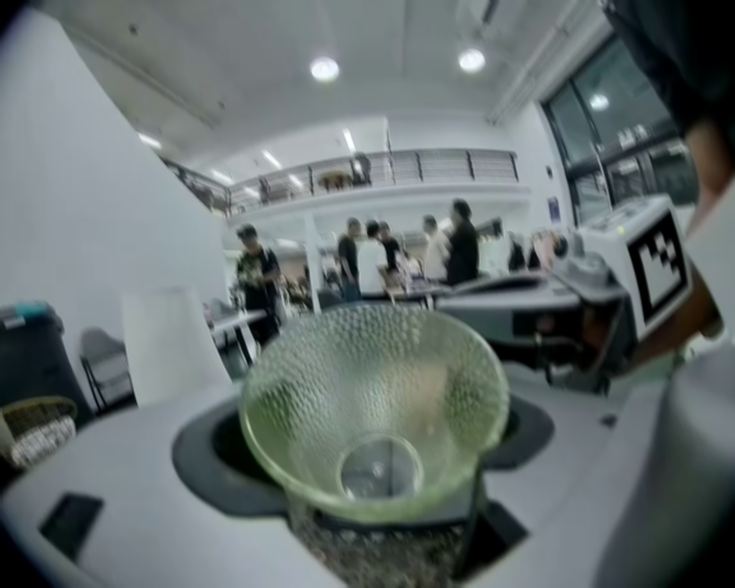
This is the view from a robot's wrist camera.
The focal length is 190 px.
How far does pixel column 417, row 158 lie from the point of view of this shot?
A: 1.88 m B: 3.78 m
B

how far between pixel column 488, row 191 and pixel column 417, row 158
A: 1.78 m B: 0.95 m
A

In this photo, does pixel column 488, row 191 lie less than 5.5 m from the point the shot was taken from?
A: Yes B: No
A

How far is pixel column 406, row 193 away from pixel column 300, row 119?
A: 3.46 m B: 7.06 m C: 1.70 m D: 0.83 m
A

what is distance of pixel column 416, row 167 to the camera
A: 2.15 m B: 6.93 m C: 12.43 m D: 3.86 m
D

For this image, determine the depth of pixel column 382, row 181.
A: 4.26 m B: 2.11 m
A

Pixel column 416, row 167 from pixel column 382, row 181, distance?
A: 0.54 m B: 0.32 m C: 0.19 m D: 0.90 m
D

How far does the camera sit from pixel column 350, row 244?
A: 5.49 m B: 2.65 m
B

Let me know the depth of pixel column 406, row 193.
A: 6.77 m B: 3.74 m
B

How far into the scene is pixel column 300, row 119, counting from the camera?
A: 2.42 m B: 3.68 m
B

